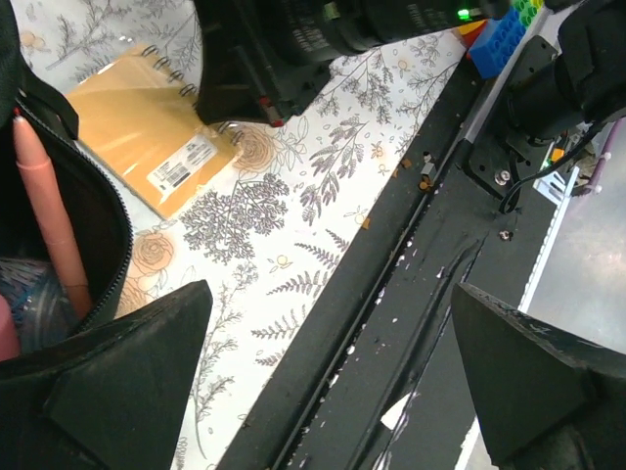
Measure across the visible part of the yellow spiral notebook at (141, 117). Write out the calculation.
Physical size ≈ 10.7 cm
Edges: (98, 73), (204, 183)
Size in pixels = sqrt((204 - 98)^2 + (183 - 73)^2) = 153 px
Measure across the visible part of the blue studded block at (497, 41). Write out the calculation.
Physical size ≈ 3.4 cm
Edges: (483, 32), (513, 53)
Size in pixels = sqrt((513 - 483)^2 + (53 - 32)^2) = 37 px
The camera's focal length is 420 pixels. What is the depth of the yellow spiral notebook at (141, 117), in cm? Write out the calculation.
Depth = focal length * physical size / size in pixels = 420 * 10.7 / 153 = 29.4 cm
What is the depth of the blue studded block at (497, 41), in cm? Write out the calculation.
Depth = focal length * physical size / size in pixels = 420 * 3.4 / 37 = 38.6 cm
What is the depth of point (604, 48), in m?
0.299
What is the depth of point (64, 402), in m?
0.071
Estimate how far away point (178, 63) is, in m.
0.319
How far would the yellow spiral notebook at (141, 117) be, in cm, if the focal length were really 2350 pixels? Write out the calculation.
Depth = focal length * physical size / size in pixels = 2350 * 10.7 / 153 = 164.3 cm
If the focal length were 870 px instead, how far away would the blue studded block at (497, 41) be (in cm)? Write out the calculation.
Depth = focal length * physical size / size in pixels = 870 * 3.4 / 37 = 79.9 cm
